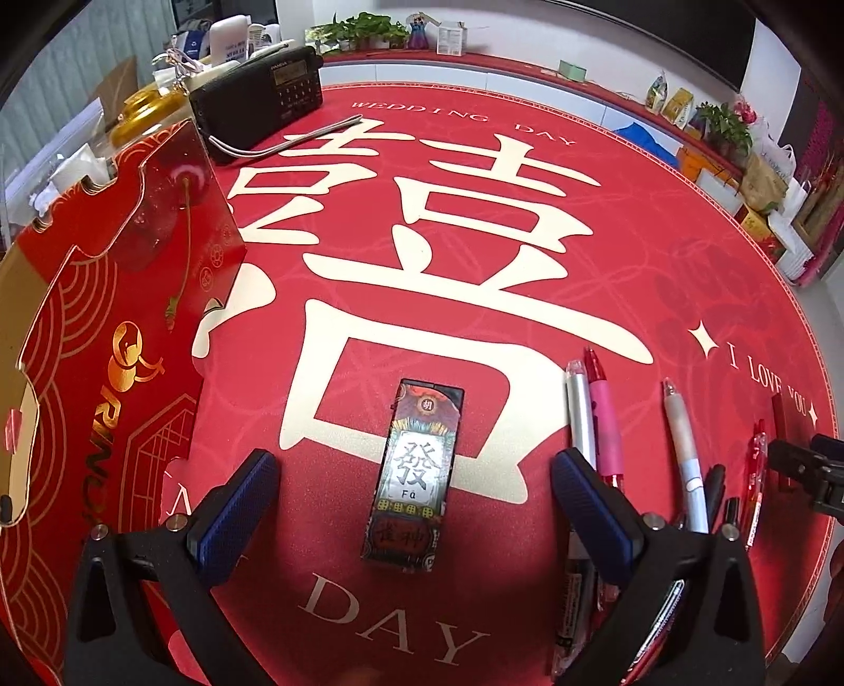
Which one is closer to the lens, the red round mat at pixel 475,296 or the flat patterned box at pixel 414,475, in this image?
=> The flat patterned box is nearer.
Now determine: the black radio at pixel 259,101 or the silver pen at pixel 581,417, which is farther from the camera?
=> Probably the black radio.
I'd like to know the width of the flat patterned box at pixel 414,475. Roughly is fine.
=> I'd put it at 2 centimeters.
